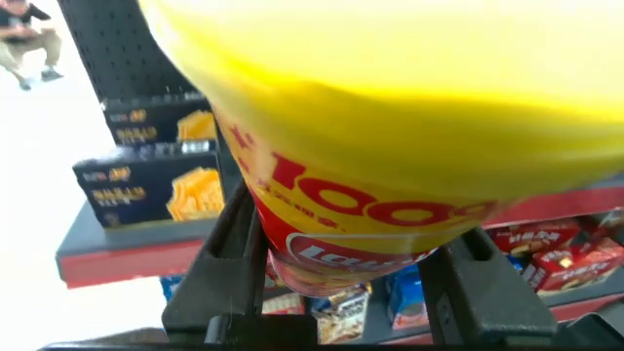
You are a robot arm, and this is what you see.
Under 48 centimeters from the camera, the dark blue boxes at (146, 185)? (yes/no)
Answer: yes
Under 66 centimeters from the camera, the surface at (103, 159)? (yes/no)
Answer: yes
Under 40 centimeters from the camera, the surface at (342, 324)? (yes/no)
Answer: no
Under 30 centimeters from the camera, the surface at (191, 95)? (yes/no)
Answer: no
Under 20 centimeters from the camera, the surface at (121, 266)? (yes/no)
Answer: no
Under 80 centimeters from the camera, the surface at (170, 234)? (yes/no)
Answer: yes
